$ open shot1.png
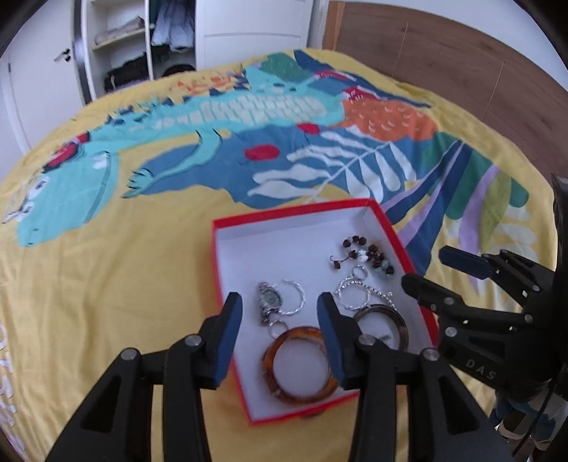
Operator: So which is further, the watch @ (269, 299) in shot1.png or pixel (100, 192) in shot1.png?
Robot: pixel (100, 192) in shot1.png
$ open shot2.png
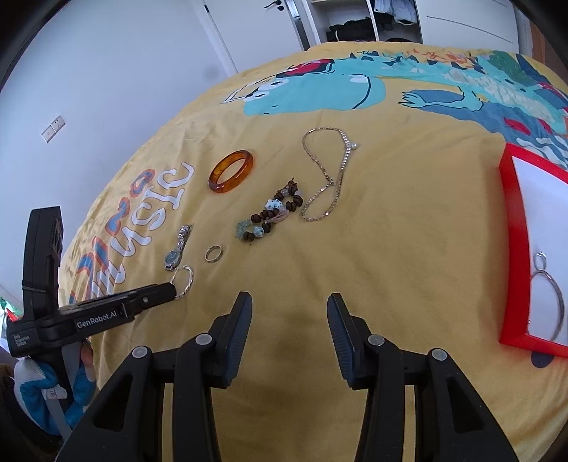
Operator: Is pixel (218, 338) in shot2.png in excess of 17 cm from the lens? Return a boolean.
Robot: False
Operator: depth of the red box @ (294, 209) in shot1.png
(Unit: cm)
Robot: 25.6
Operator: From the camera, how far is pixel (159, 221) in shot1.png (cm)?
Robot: 26.3
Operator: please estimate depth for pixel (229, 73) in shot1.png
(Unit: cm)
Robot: 72.6
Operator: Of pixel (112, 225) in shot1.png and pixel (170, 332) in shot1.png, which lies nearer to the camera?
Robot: pixel (170, 332) in shot1.png
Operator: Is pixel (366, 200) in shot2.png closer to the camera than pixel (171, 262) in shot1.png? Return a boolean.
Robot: True
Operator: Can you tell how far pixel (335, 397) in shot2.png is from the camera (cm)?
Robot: 11.5
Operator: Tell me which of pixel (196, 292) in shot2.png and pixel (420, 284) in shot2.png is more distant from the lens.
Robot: pixel (196, 292) in shot2.png
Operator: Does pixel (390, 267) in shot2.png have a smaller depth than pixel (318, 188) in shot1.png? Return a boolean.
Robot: True
